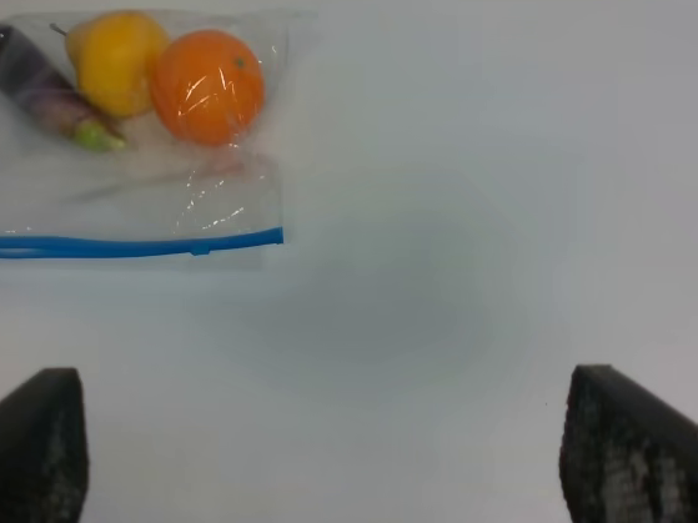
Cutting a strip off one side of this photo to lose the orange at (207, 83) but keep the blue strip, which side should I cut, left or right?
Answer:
Right
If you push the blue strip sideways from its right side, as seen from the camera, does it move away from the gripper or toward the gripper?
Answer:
Away from the gripper
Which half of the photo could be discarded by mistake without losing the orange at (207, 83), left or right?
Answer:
Right
